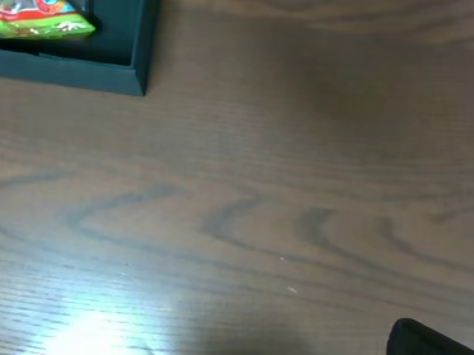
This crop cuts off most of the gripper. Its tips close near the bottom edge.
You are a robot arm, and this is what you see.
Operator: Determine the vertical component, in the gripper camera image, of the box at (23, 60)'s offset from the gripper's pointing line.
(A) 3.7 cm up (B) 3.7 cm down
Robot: (A) 3.7 cm up
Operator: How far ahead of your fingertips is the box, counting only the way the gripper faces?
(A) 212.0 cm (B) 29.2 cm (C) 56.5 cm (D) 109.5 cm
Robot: (B) 29.2 cm
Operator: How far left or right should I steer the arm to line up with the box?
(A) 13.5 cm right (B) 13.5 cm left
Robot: (B) 13.5 cm left
